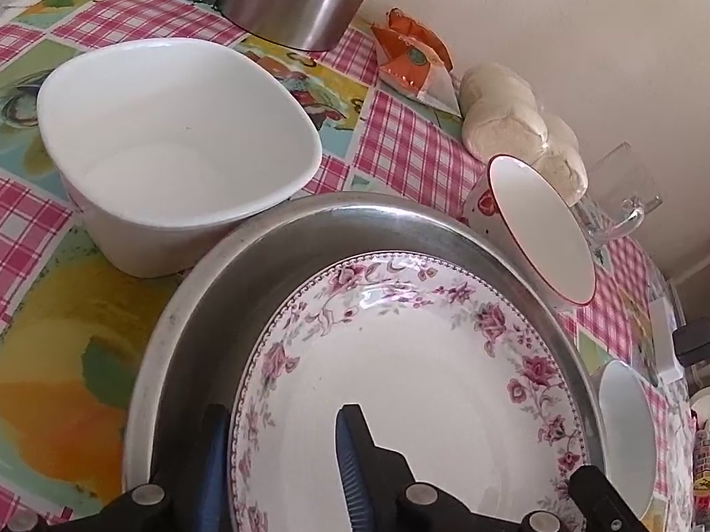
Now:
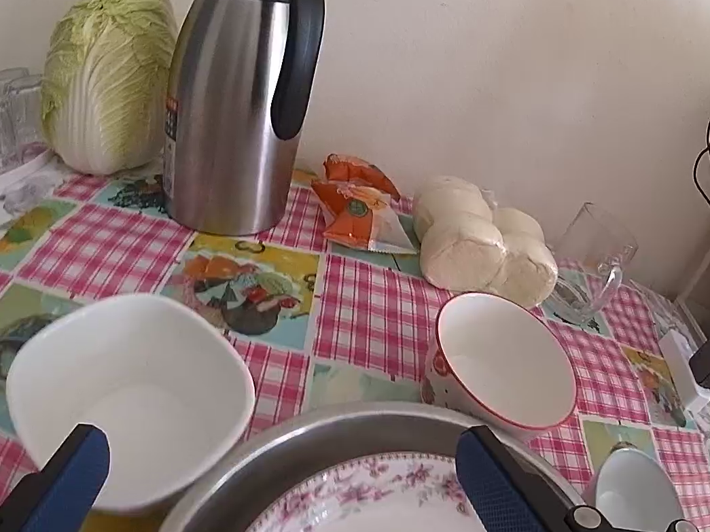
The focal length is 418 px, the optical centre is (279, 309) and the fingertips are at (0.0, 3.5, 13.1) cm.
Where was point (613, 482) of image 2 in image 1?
[608, 391]
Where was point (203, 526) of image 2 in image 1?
[242, 276]
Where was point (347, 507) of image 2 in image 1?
[389, 303]
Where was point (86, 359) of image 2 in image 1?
[131, 99]
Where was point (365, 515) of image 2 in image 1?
[401, 320]
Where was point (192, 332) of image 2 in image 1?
[263, 91]
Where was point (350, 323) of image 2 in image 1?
[391, 151]
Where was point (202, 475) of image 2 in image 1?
[254, 215]
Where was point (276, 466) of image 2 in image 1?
[321, 240]
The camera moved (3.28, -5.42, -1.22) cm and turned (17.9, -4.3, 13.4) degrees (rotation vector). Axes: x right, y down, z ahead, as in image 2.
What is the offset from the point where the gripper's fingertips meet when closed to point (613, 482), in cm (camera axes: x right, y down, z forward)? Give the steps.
Match in image 1: (608, 391)
Lens distortion: too large to triangulate
Depth by eye ≈ 20.4 cm
Right of the camera ≈ 23.4 cm
Down from the camera ≈ 12.2 cm
From the fingertips = (right, down, depth) - fingertips = (23.4, 12.2, 20.4) - (0.0, 3.5, 13.1) = (23.4, 8.7, 7.3) cm
Between the fingers? no
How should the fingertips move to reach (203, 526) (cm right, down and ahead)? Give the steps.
Match in image 1: (242, 276)
Lens distortion: too large to triangulate
Depth by eye ≈ 14.8 cm
Right of the camera ≈ -3.0 cm
Down from the camera ≈ 8.6 cm
From the fingertips = (right, down, depth) - fingertips = (-3.0, 8.6, 14.8) - (0.0, 3.5, 13.1) = (-3.0, 5.1, 1.7) cm
Between the fingers? no
